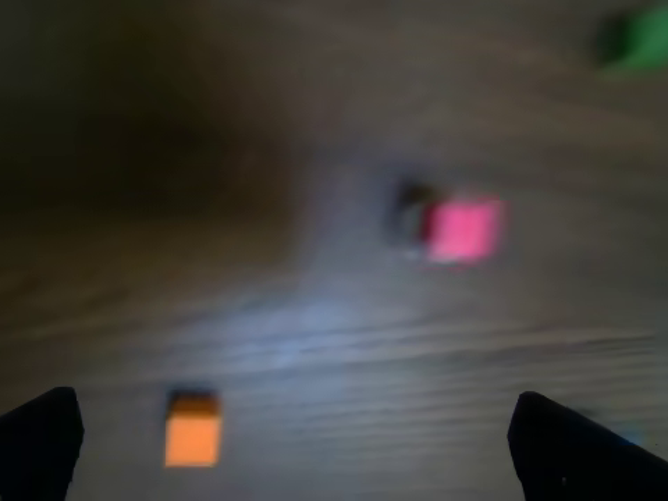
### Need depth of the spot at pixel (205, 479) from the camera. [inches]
9.9

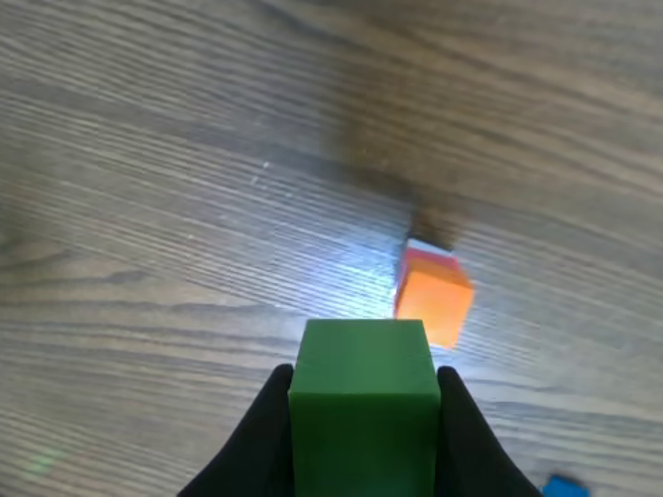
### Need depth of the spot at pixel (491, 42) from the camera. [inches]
8.8

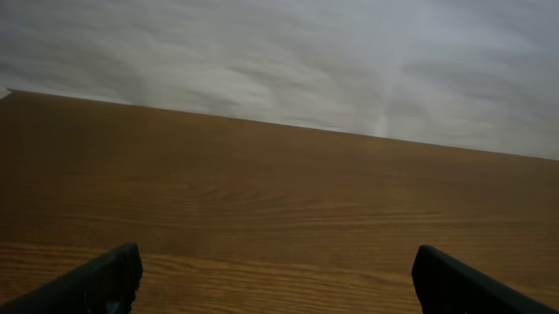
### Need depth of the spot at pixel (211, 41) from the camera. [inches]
22.0

